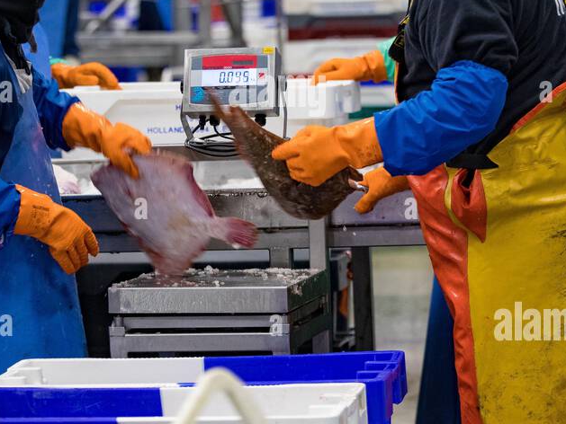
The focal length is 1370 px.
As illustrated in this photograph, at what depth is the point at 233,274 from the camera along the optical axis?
3592 mm

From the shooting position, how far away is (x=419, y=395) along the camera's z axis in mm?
4291

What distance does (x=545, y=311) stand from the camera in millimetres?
3021

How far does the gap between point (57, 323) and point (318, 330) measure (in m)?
0.67

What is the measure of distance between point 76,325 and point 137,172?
450mm

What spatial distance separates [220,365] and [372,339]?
1.73 metres

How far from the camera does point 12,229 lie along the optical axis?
10.9 ft

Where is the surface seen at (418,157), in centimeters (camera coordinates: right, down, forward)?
(28, -11, 287)

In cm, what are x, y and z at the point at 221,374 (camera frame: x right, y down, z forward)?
(-8, 21, 182)

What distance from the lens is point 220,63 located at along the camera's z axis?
3.76m

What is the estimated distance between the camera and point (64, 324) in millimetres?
3570

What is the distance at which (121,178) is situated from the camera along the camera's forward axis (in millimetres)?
3753

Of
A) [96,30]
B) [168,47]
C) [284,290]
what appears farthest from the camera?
[96,30]

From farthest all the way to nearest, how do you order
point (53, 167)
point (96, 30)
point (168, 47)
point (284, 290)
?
point (96, 30), point (168, 47), point (53, 167), point (284, 290)

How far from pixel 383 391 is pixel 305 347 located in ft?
2.84

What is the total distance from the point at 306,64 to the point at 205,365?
621cm

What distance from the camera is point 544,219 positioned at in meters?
3.01

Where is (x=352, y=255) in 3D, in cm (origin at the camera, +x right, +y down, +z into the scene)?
(24, 15, 482)

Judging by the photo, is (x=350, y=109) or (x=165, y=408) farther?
(x=350, y=109)

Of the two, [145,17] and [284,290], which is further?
[145,17]

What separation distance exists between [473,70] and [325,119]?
142 centimetres

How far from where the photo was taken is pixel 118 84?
4485 mm

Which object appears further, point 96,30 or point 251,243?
point 96,30
